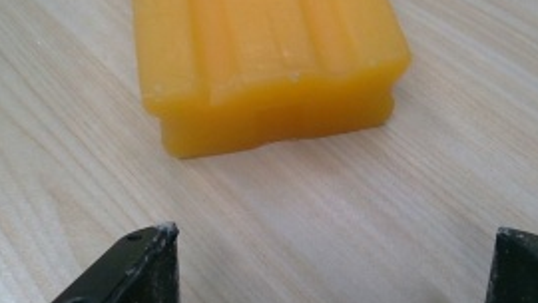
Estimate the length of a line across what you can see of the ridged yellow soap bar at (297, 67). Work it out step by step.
Physical span ≈ 7.0 cm
Edges: (138, 67), (405, 67)
Span in pixels = 405 − 138 = 267 px
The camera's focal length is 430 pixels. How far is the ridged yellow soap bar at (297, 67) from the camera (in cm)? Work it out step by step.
Distance from the camera = focal length × physical span / span in pixels = 430 × 7.0 / 267 = 11.3 cm
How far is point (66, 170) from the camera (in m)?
0.13
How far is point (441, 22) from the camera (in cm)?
15.8
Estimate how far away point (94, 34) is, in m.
0.16
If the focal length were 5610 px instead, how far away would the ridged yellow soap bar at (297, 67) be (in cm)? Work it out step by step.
Distance from the camera = focal length × physical span / span in pixels = 5610 × 7.0 / 267 = 147.1 cm
